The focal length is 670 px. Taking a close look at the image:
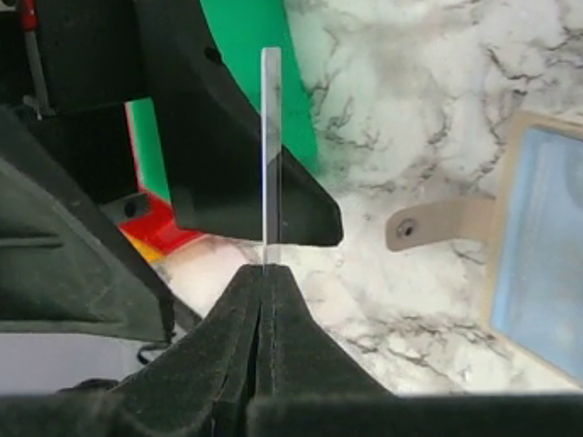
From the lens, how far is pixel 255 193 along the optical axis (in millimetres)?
224

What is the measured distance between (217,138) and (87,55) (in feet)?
0.171

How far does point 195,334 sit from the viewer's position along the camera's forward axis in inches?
3.98

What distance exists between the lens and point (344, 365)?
8.8 centimetres

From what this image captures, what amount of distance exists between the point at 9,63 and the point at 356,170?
0.731 ft

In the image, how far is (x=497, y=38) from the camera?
29.1 centimetres

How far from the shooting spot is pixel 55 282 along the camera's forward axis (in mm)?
169

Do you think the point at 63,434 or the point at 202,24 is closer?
the point at 63,434

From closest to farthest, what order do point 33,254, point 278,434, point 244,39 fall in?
point 278,434 < point 33,254 < point 244,39

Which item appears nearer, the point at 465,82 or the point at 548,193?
the point at 548,193

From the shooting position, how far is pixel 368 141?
1.244ft

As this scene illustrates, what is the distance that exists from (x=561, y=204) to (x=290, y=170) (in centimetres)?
12.1

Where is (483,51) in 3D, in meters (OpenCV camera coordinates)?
(0.087, -0.076, 0.297)

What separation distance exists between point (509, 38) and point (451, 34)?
0.036 meters

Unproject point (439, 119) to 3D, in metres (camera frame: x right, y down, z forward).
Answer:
(0.073, -0.049, 0.328)

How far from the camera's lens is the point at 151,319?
0.507 ft

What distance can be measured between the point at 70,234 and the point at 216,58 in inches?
4.06

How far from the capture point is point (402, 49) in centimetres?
34.4

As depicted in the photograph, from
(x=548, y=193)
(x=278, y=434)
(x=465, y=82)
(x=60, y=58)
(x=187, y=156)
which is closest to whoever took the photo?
(x=278, y=434)

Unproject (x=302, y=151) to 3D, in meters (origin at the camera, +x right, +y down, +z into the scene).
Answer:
(0.007, -0.043, 0.420)

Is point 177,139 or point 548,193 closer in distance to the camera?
point 177,139

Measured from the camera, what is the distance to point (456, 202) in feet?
1.007

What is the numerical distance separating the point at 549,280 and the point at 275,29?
0.243m
